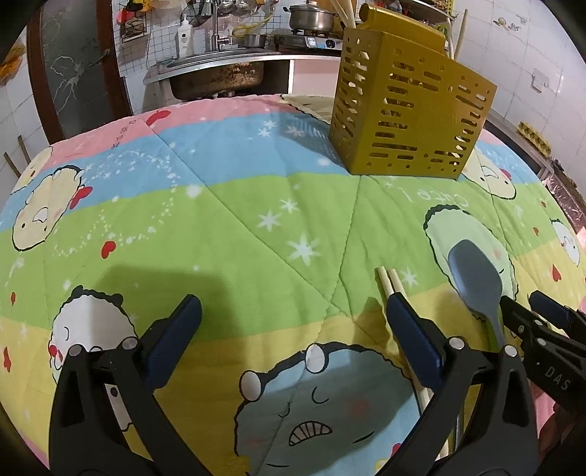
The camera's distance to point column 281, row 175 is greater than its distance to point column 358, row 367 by 0.08 metres.
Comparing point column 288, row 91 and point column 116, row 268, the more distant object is point column 288, row 91.
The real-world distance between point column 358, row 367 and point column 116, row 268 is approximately 0.16 metres.
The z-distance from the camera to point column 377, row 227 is 0.15 metres.
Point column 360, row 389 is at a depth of 0.09 metres.
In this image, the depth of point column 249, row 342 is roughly 0.10 metres.
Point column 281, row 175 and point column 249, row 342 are 0.13 metres apart.
